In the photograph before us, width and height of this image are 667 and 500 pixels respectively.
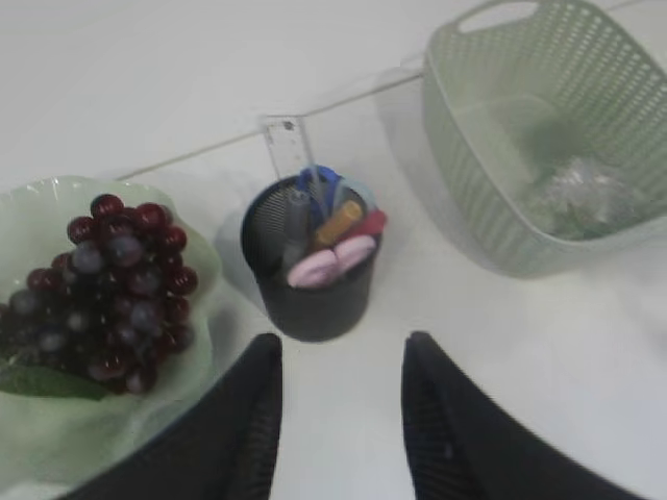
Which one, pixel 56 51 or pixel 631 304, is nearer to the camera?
pixel 631 304

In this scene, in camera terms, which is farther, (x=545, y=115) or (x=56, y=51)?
(x=56, y=51)

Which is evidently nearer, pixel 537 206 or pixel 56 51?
pixel 537 206

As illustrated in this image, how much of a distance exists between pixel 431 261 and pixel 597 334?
0.127 meters

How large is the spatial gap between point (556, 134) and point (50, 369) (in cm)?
42.8

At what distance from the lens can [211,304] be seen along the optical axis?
38.7cm

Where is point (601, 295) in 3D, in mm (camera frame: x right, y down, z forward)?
(200, 47, 385)

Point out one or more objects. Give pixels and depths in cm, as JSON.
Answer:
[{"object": "plastic sheet", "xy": [578, 192], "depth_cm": 38.9}, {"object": "colored glue", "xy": [339, 221], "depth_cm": 28.5}, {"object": "ruler", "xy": [287, 146], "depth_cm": 45.7}, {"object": "scissors", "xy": [331, 261], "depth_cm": 26.9}]

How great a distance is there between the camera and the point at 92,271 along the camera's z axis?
29.5 cm

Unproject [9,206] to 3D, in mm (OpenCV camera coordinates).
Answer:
(-232, -18, 370)

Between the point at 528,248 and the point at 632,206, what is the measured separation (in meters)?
0.090

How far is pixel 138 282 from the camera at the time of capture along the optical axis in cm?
29.4

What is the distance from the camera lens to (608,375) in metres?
0.357

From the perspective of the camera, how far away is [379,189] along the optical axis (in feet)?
1.423

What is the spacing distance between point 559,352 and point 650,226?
110 millimetres

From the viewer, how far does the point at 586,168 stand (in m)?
0.395

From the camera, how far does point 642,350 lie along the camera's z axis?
1.197 ft

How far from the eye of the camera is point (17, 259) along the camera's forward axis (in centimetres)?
38.1
